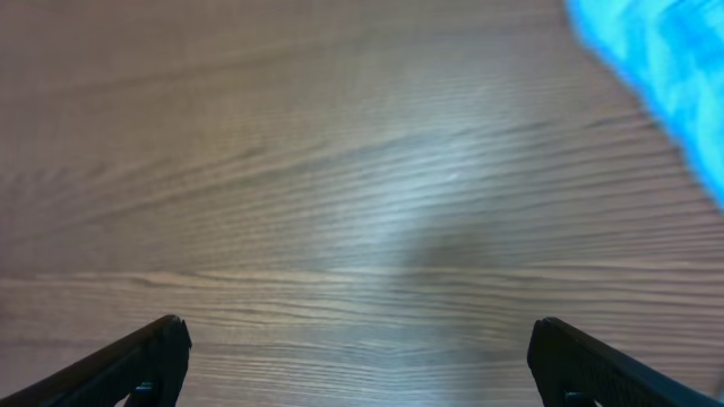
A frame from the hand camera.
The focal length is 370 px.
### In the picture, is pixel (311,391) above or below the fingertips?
below

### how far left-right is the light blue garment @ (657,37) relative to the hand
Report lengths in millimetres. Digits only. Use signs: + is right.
232

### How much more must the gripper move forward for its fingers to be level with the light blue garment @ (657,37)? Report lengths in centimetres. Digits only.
24.1

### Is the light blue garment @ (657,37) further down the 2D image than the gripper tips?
no

